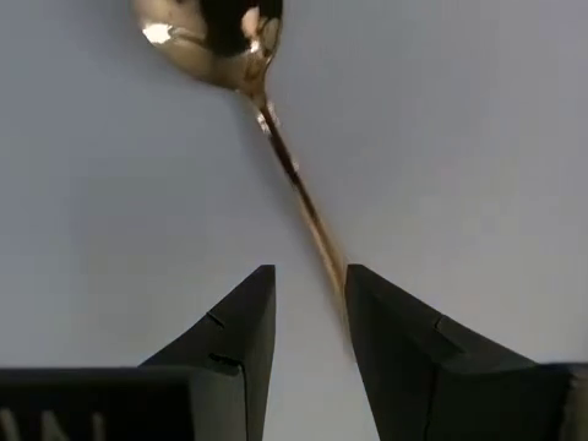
The displacement from the fingertips to the plain metal spoon at x=259, y=85 in the end-effector frame is 1.8 centimetres left, 5.2 centimetres up and 3.2 centimetres forward.
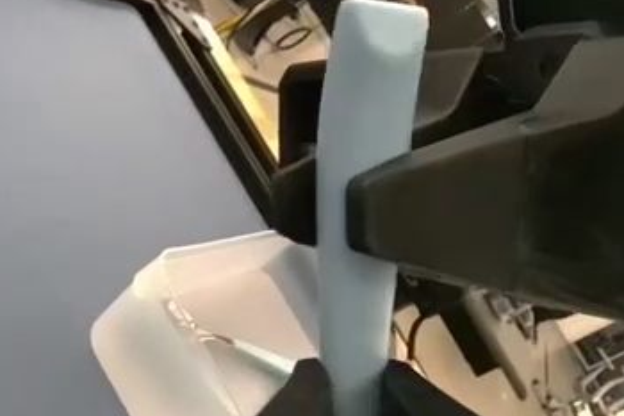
The displacement from the fingertips to the light blue spoon at x=355, y=325 in the end-effector frame is 0.1 centimetres left, 1.6 centimetres up and 0.7 centimetres back.
